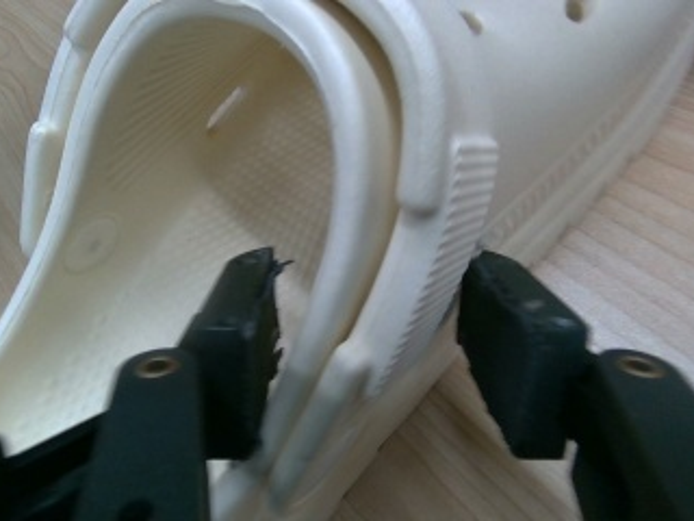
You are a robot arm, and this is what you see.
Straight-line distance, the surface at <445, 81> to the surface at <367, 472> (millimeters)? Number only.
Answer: 103
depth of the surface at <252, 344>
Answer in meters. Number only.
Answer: 0.072
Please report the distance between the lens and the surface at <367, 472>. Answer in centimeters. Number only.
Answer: 12.9
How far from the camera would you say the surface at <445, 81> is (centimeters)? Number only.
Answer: 7.1
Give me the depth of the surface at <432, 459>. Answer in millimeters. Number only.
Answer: 126
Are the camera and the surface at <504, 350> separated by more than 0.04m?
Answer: yep
